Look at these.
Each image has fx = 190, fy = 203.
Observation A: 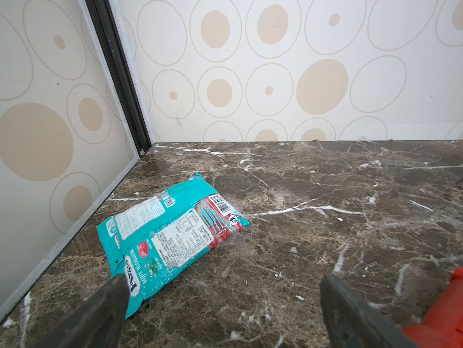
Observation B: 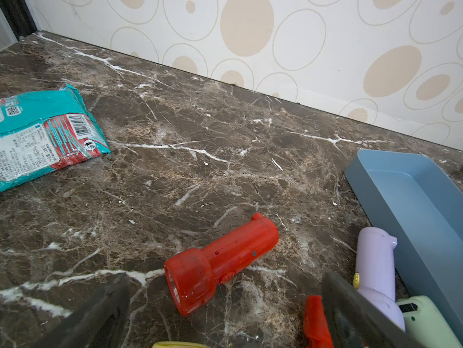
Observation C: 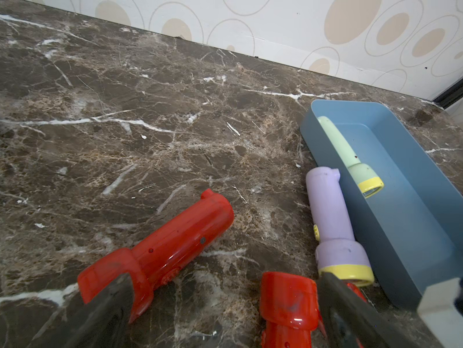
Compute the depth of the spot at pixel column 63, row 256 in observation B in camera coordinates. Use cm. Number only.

17.9

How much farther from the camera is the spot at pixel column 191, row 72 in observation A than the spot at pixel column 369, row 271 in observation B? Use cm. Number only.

21.6

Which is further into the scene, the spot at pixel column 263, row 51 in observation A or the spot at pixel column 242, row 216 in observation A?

spot at pixel column 263, row 51 in observation A

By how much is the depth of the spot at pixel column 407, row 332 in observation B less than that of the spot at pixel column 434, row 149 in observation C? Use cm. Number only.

21.0

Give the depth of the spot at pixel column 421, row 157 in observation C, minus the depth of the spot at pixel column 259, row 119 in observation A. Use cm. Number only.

-16.0

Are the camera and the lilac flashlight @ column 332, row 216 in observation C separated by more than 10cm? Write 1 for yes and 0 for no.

1

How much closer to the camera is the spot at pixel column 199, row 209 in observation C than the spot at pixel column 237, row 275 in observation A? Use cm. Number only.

4.1

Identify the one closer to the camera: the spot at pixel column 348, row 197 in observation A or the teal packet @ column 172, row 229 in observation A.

teal packet @ column 172, row 229 in observation A

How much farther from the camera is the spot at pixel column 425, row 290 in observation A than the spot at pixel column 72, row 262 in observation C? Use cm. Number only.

4.2

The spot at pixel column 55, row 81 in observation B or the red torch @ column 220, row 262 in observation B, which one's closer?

red torch @ column 220, row 262 in observation B

